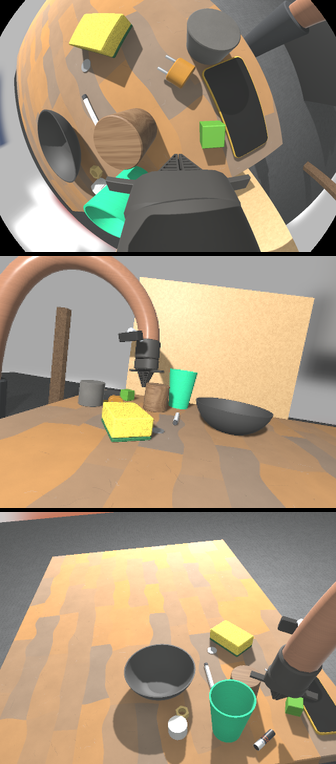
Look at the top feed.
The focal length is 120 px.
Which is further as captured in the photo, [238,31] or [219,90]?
[219,90]

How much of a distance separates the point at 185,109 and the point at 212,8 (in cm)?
18.0

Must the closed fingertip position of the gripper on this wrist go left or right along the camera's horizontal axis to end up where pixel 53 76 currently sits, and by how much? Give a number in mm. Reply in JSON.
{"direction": "left", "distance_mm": 295}

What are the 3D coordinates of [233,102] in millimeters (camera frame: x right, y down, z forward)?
(87, -32, 141)

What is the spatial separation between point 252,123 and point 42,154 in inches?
25.02

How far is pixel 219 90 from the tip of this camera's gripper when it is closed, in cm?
9.9

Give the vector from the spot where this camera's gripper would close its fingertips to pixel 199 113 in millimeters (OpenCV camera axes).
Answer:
(32, -52, 30)

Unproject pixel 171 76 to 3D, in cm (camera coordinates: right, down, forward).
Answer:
(0.4, -5.8, 13.1)

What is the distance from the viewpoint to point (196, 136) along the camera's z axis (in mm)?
168

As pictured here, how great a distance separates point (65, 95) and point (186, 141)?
26.8 centimetres

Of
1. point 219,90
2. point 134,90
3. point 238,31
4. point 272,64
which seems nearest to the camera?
point 238,31

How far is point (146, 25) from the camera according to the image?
5.31 inches

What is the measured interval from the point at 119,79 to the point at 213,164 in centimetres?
20.0

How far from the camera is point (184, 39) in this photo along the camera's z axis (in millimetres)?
135

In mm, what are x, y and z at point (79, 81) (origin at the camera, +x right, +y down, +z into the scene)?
(-169, -84, 171)

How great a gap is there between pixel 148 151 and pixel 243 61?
0.20 metres

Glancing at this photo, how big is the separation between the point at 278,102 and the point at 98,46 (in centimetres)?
138.1

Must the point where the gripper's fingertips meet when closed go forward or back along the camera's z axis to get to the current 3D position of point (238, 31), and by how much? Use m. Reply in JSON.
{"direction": "back", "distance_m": 0.051}

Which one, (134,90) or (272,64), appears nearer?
(134,90)

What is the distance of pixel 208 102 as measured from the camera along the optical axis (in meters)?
0.15

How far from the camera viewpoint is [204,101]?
15.4cm

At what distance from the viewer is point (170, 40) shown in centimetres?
13.8

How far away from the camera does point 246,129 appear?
0.482 feet

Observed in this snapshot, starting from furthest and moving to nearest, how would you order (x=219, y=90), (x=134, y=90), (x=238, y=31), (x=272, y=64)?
(x=272, y=64) → (x=134, y=90) → (x=219, y=90) → (x=238, y=31)

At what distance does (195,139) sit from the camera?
169 millimetres

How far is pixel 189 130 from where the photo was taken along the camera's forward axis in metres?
0.17

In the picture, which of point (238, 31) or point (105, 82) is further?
point (105, 82)
